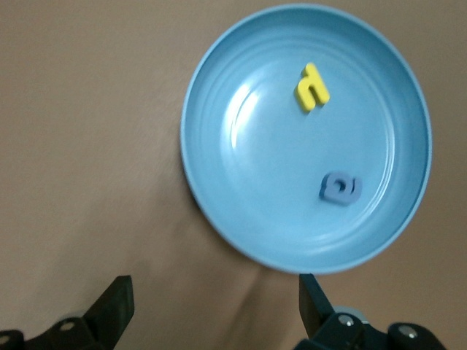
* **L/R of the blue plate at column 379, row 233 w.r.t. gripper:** Right.
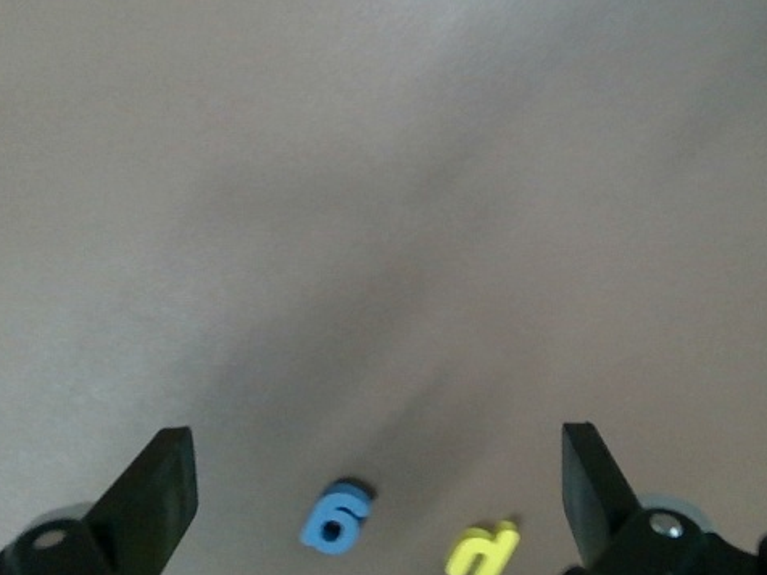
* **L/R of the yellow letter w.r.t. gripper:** Right.
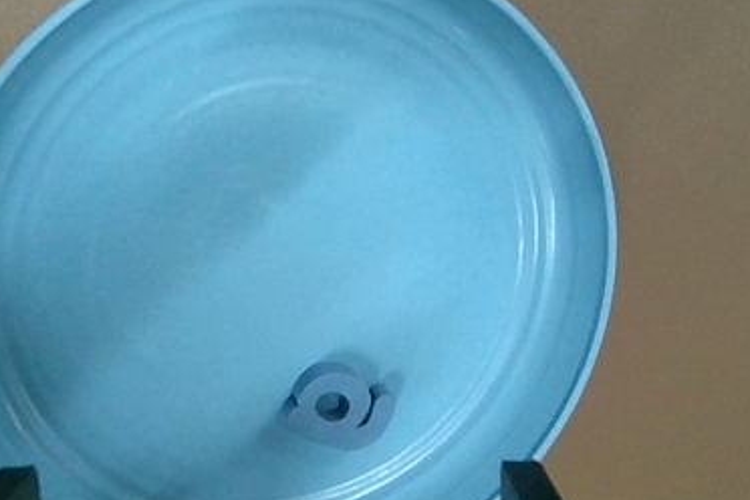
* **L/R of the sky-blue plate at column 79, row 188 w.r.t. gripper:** Left.
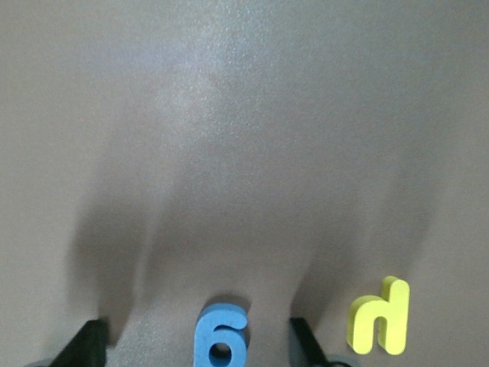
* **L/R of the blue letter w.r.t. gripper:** Right.
